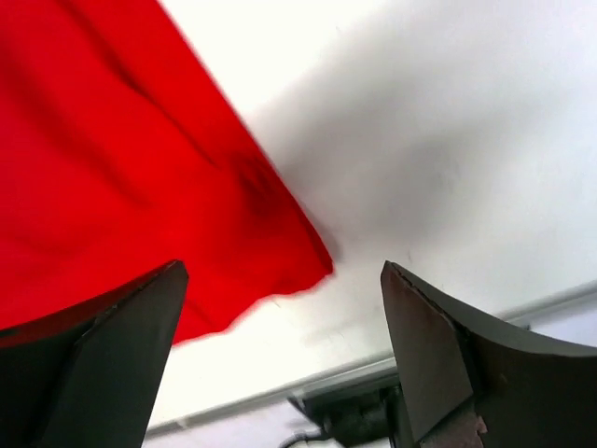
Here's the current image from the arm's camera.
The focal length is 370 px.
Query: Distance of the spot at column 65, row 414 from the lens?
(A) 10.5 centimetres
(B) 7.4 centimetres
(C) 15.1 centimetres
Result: B
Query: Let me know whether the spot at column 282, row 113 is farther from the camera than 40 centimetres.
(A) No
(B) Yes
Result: A
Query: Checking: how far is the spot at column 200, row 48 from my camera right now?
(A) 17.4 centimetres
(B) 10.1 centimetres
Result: A
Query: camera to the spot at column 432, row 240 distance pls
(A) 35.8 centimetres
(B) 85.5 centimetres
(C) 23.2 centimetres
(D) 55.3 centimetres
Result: C
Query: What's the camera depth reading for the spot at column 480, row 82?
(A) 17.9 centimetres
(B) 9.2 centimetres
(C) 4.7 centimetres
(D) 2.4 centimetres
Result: A
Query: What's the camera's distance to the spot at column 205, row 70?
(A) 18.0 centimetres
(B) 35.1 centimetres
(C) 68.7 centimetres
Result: A
